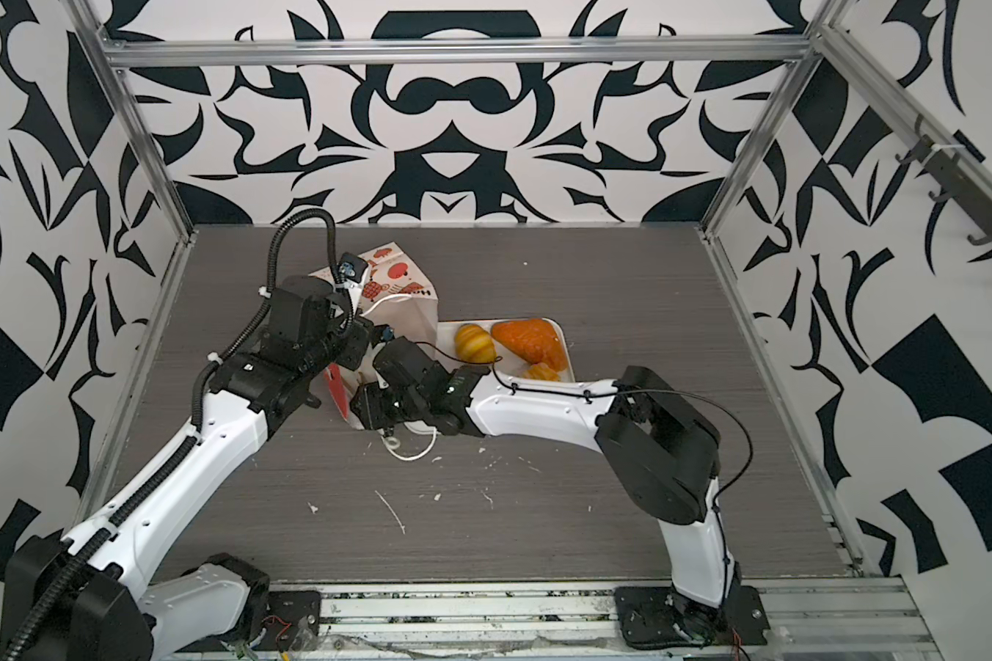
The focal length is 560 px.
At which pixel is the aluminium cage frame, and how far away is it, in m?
(822, 48), 0.902 m
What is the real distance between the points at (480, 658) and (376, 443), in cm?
33.2
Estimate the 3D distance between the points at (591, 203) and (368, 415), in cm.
73.1
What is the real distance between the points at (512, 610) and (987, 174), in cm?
80.4
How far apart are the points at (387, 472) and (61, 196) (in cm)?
67.3
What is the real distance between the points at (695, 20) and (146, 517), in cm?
104.8
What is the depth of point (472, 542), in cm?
81.9
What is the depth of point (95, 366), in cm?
95.8
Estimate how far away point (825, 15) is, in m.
0.899
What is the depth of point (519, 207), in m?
1.249
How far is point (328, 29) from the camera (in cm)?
94.1
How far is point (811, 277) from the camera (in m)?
0.955
